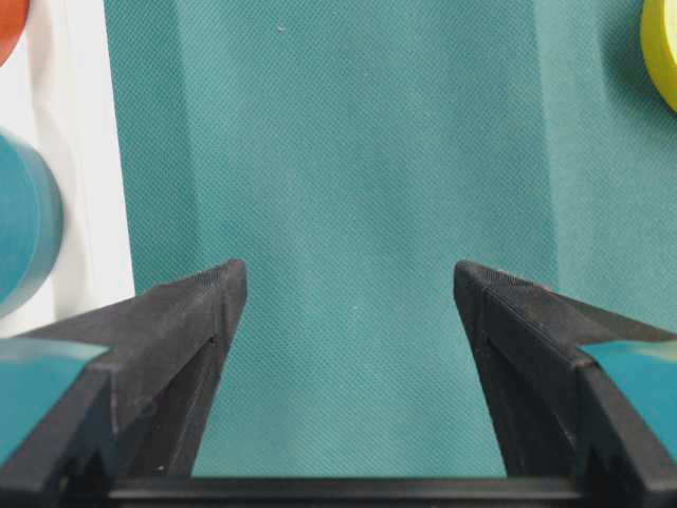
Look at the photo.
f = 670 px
### Quick one: depth of point [530, 194] (millimeters)?
227

### Depth reading at point [487, 215] (millimeters)?
228

### From where this photo was taken, how far away is point [31, 111] (millimeters)?
228

### distance camera point [449, 159]
Report lengths in millimeters.
228

### Could you tell me how far apart point [449, 159] and point [530, 194] really are (millimeters)?
30

### What distance separates point [305, 255] from the camera (millimeters)?
229

### distance camera point [489, 143]
Report lengths in millimeters.
228

